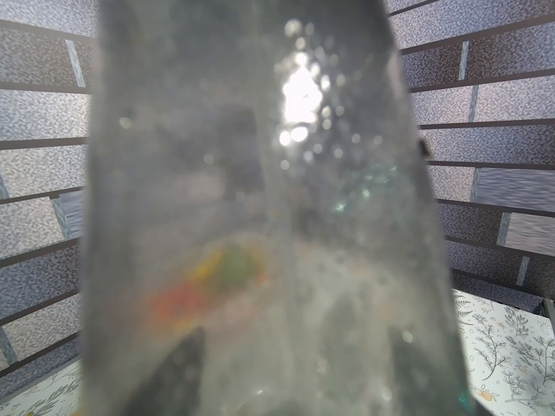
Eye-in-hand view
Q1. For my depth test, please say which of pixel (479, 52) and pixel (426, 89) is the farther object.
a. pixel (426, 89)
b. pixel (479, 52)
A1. a

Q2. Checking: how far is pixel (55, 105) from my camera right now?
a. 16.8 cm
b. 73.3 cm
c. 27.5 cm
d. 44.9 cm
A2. d

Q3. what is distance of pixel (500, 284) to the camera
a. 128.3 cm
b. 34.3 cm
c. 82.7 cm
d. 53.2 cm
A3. d

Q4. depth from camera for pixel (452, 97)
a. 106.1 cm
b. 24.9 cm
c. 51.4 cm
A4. c

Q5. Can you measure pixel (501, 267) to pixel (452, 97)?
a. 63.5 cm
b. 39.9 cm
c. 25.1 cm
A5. b

